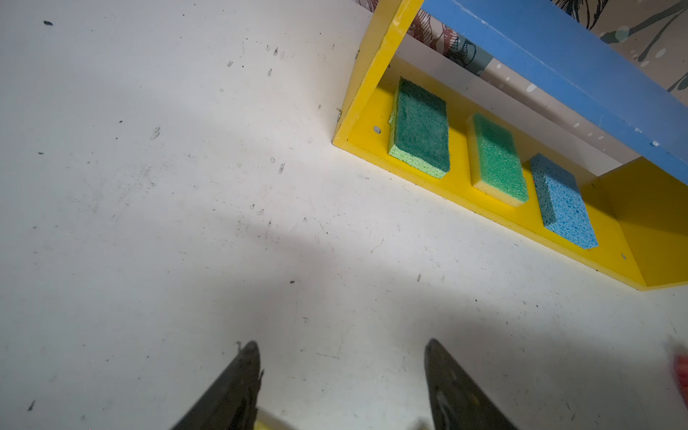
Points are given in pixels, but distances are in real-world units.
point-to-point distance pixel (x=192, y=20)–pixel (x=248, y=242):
239mm.
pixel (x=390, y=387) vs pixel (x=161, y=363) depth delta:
43mm.
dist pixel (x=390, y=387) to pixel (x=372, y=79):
219mm.
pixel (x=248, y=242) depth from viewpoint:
184mm.
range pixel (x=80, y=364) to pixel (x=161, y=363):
36mm.
